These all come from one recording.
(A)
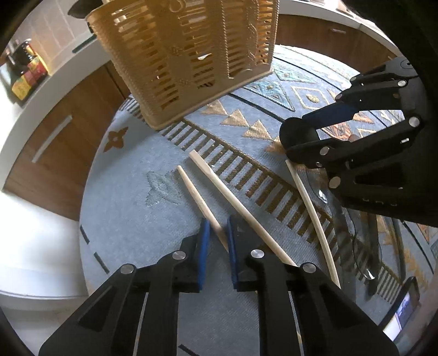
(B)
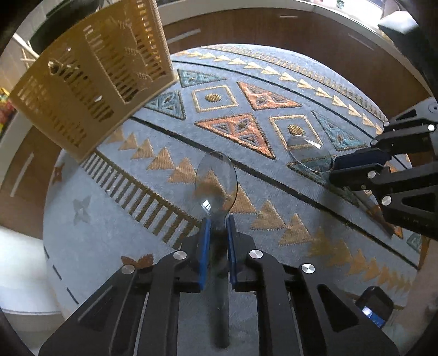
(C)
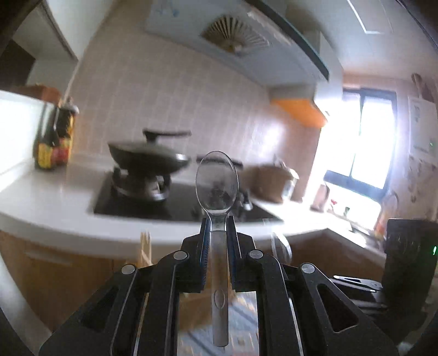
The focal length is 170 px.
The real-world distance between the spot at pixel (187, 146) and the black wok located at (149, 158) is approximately 0.48 m.
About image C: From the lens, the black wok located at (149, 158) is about 0.45 m away.
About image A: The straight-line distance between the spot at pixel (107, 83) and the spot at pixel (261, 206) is 0.32 m.
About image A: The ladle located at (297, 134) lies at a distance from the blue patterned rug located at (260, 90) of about 0.09 m.
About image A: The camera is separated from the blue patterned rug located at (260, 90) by 0.18 m.
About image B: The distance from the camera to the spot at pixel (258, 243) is 0.12 m.
